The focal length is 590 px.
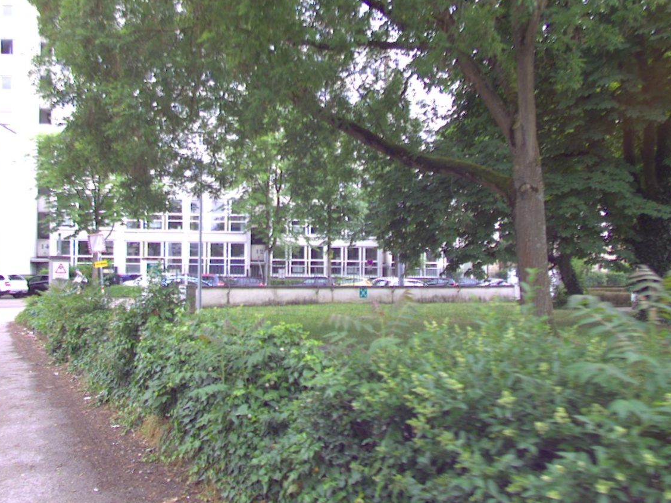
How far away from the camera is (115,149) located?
7.43 m

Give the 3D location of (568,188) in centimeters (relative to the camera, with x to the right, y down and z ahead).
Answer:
(506, -133, 1358)

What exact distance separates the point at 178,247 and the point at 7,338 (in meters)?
40.7

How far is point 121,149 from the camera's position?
7.39m

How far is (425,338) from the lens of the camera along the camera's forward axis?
1106cm

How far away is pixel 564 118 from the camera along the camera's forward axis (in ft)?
48.8

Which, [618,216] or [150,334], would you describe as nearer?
[150,334]

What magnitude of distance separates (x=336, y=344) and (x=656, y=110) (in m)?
8.35

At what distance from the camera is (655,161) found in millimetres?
15615

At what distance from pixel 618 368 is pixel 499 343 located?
1.81 meters

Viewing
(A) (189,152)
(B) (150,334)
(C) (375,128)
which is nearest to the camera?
(B) (150,334)

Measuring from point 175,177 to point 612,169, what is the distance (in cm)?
1030

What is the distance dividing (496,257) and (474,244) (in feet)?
8.75

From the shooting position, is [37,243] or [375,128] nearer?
[375,128]

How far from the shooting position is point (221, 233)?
2011 inches

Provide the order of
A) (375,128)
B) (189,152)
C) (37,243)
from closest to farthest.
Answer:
(375,128) < (189,152) < (37,243)

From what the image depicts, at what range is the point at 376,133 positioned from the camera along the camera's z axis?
450 inches

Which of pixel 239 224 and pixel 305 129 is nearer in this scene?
pixel 305 129

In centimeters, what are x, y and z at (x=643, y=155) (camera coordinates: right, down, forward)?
(922, -280, 1898)

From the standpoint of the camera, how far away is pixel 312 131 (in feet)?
33.8

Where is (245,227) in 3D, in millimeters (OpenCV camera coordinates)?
(-7148, -1804, 46154)

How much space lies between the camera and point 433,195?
14607 mm

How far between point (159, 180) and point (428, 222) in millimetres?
6717
